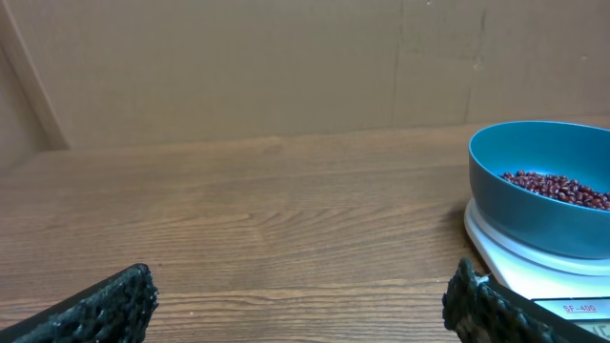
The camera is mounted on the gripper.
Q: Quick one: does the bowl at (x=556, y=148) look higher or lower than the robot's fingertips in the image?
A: Higher.
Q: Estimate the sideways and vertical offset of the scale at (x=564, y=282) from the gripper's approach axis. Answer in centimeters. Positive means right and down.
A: [21.9, 12.6]
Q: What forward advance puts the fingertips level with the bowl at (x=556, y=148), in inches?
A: 9.8
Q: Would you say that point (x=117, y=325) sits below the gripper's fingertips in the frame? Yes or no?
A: Yes.
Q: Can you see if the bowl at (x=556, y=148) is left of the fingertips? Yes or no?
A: No.
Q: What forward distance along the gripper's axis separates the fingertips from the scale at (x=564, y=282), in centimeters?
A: 12.2
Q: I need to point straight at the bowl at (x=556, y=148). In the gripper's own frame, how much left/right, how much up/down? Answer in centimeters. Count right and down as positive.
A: [27.9, 5.4]
